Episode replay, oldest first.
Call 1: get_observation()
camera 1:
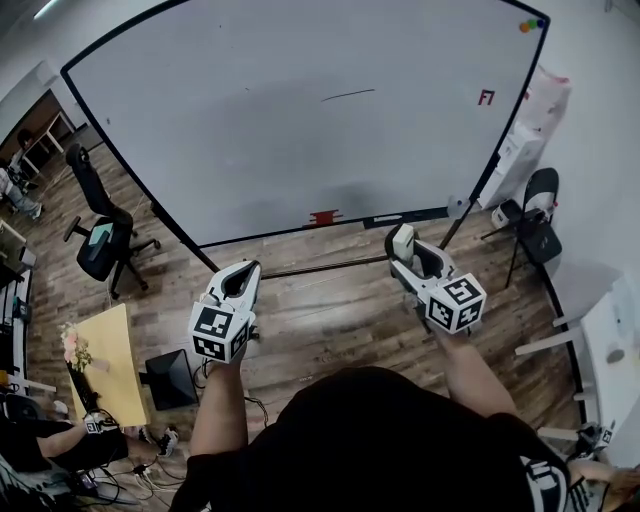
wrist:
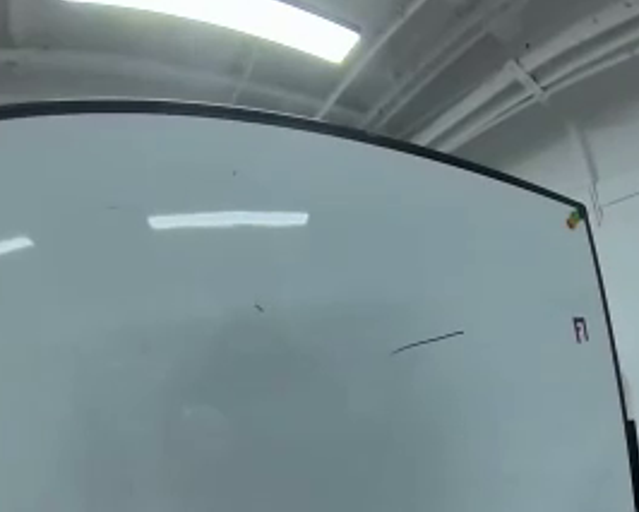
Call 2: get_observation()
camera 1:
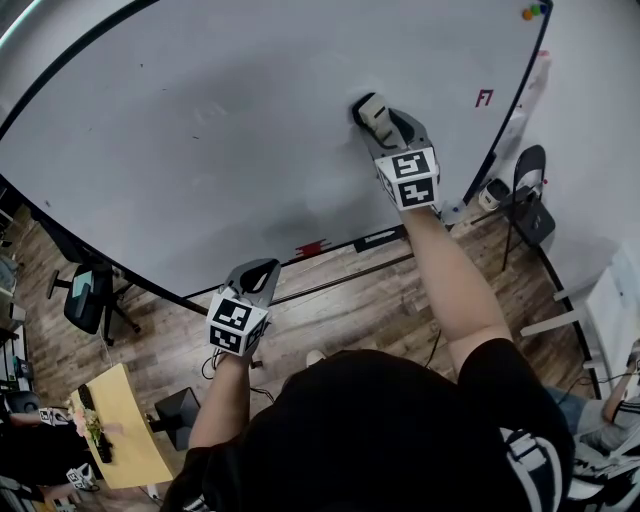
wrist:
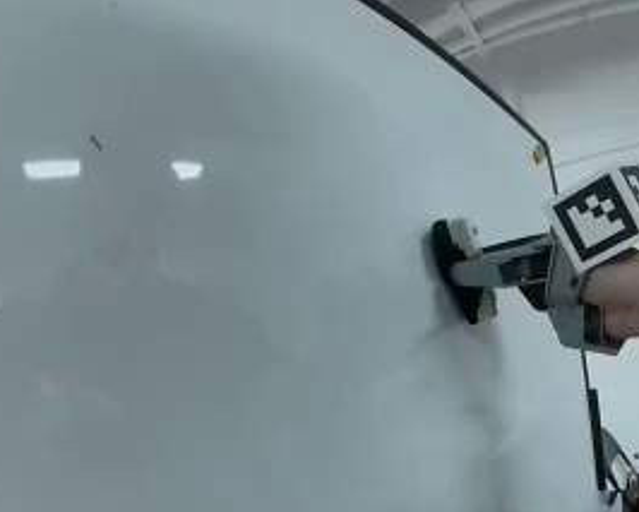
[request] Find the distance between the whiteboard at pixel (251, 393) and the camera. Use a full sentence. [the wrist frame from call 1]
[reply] The whiteboard at pixel (251, 393) sits 0.402 m from the camera.
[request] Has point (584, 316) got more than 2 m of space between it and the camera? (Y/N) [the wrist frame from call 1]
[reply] N
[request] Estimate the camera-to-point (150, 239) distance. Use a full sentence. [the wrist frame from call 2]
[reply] Measured from the camera, point (150, 239) is 0.232 m away.
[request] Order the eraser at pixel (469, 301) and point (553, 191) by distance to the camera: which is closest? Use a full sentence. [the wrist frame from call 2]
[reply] In the comparison between the eraser at pixel (469, 301) and point (553, 191), the closer to the camera is the eraser at pixel (469, 301).
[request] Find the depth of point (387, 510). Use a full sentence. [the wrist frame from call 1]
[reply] The z-distance from the camera to point (387, 510) is 0.379 m.
